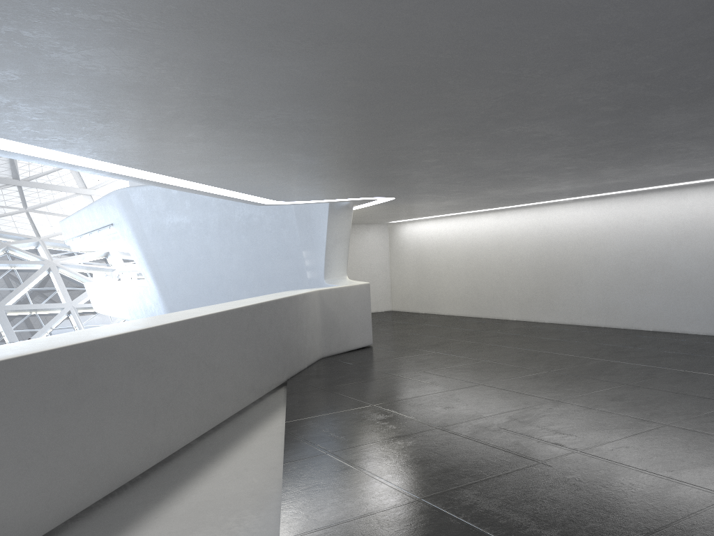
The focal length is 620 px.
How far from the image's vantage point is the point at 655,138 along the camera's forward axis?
906cm

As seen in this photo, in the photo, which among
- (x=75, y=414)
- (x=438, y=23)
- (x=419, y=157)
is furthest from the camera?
(x=419, y=157)

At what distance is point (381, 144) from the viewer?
26.8ft

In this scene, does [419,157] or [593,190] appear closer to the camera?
[419,157]

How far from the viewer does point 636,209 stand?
1730cm

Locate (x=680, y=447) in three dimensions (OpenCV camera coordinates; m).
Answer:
(3.78, 2.10, 7.23)

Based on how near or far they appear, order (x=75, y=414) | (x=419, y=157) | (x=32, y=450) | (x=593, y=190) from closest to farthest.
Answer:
(x=32, y=450) → (x=75, y=414) → (x=419, y=157) → (x=593, y=190)

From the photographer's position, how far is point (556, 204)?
19.6 meters

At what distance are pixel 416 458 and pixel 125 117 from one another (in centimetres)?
489

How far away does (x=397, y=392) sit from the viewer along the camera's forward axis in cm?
1088

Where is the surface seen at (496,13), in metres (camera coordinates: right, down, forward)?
(0.90, -1.64, 4.00)

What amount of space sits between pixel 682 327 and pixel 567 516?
41.9 ft

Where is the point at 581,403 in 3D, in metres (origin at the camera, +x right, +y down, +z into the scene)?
(3.45, 2.08, 9.49)

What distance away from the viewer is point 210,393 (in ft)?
30.0

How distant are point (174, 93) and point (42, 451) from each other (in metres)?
3.50

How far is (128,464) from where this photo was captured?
7.03 metres

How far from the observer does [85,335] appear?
6.97m

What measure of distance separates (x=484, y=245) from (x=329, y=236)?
7090mm

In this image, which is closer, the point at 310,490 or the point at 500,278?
the point at 310,490

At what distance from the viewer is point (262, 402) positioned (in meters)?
11.1

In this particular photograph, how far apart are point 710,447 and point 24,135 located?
8.27 m

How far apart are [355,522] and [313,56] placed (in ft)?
13.2
